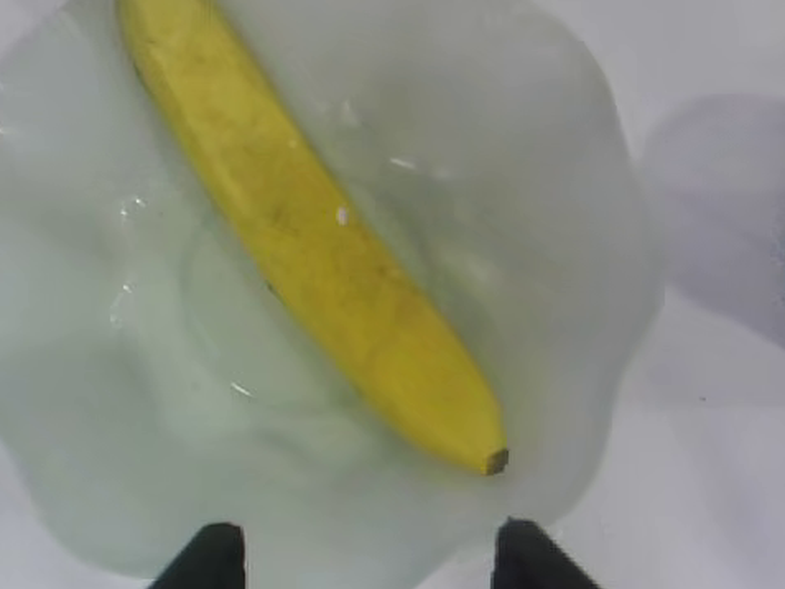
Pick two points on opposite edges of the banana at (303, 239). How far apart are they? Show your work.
Real size ≈ 3.7 cm
Edges: (260, 271), (349, 206)
Apparent size = sqrt((349 - 260)^2 + (271 - 206)^2) = 110 px
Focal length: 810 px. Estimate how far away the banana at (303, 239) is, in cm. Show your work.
Distance from the camera = focal length * real size / apparent size = 810 * 3.7 / 110 = 27.2 cm
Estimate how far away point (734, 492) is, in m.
0.287
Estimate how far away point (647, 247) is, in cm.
24.9
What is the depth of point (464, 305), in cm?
29.5
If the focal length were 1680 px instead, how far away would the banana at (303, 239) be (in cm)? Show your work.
Distance from the camera = focal length * real size / apparent size = 1680 * 3.7 / 110 = 56.5 cm
